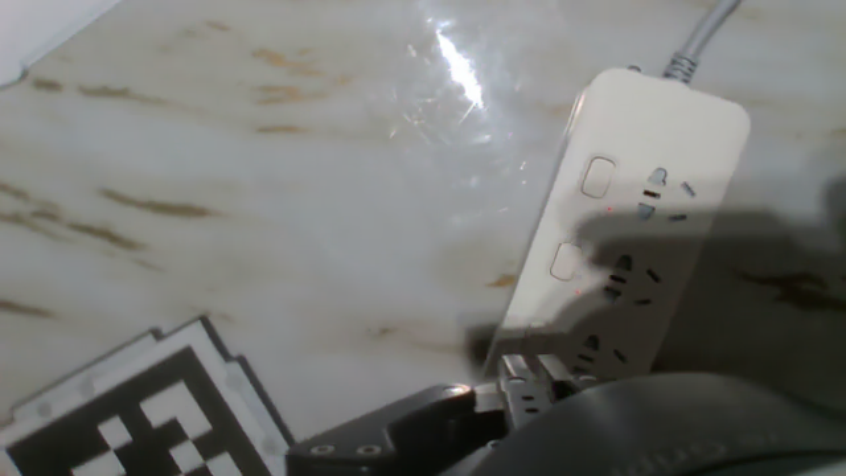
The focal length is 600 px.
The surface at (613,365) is 3 centimeters above the table.
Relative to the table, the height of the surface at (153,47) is 0 centimeters.
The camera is 32 centimeters above the table.
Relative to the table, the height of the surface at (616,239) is 3 centimeters.
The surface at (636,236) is 3 centimeters above the table.
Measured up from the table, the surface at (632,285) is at 3 centimeters.
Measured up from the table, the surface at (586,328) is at 3 centimeters.
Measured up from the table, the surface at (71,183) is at 0 centimeters.
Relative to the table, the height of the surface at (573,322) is 3 centimeters.
